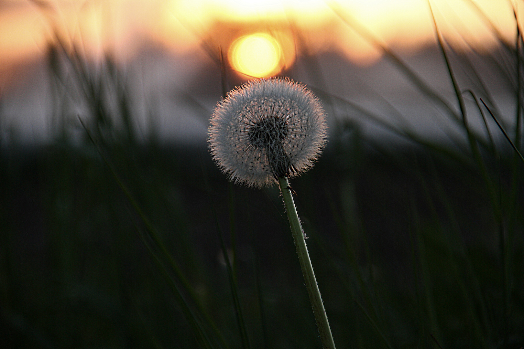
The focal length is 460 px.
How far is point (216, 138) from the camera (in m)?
0.17
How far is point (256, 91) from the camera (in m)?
0.17
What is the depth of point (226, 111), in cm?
16.9
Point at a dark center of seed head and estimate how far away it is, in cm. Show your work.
Location: (272, 142)
Endpoints: (263, 118), (283, 175)
Span in the image = √((283 - 263)² + (175 - 118)²) = 60 px
Real span ≈ 2.2 cm
Depth = focal length · real span / span in the image = 460 · 2.2 / 60 = 16.9 cm
